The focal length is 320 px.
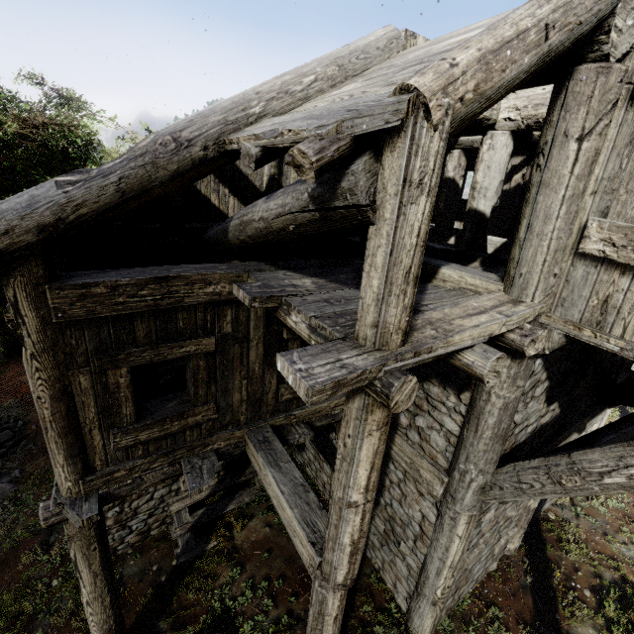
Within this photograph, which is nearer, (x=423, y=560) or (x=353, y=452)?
(x=353, y=452)

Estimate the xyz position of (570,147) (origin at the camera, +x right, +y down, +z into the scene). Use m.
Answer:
(2.30, -1.54, 2.88)

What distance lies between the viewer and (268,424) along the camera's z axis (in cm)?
541

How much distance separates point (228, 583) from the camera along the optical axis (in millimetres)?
6656

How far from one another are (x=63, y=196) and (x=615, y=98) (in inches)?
195

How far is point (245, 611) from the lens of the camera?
20.4 ft

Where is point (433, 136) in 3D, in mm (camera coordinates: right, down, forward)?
(681, -1058, 1854)

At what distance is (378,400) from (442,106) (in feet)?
6.29

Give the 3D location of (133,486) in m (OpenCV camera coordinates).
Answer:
(-2.60, 2.41, 4.49)

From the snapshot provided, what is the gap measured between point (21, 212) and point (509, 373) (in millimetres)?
5228

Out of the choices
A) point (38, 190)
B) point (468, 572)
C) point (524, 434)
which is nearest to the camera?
point (38, 190)

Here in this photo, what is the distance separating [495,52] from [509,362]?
300cm

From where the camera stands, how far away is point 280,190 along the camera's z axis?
315 centimetres

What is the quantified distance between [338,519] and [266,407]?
8.09ft

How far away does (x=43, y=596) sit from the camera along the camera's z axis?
6828 millimetres

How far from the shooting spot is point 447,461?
470 cm

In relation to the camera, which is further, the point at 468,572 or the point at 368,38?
the point at 468,572

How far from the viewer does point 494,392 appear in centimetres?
387

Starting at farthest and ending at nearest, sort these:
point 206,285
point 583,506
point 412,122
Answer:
point 583,506 > point 206,285 > point 412,122

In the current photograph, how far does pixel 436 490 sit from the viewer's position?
4.84 m

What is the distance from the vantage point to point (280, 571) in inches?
267

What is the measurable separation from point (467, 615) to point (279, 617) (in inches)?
139

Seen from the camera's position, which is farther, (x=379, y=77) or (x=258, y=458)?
(x=258, y=458)
